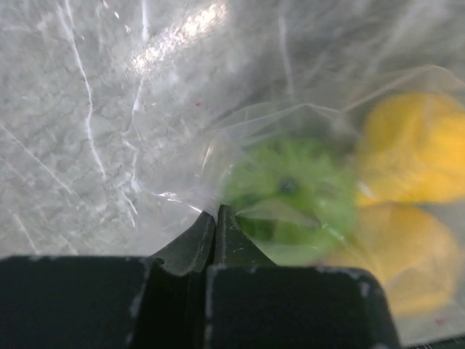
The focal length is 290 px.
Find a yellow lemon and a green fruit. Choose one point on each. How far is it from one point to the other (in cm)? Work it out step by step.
Yellow lemon: pixel (410, 152), depth ~ 13.2 cm
Green fruit: pixel (289, 194), depth ~ 14.4 cm
Gap across the image ~ 5.9 cm
Depth gap = 14.4 - 13.2 = 1.2 cm
Distance = sqrt(gap across the image**2 + depth gap**2) = sqrt(5.9**2 + 1.2**2) = 6.0 cm
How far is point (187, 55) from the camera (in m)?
0.167
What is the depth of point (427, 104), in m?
0.133
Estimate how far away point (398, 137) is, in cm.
13.5
